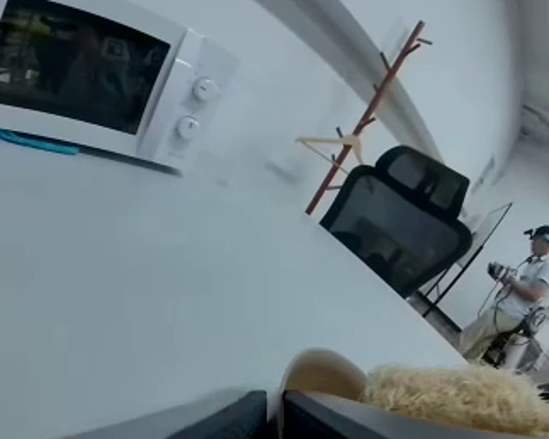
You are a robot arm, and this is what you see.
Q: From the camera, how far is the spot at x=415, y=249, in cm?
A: 78.6 centimeters
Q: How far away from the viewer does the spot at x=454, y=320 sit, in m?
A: 3.039 meters
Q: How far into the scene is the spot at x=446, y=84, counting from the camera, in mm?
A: 1428 millimeters
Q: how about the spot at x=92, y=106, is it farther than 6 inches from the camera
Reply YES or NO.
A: YES
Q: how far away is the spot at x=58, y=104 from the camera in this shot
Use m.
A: 0.324 meters
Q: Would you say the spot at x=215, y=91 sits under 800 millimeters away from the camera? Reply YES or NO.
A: YES
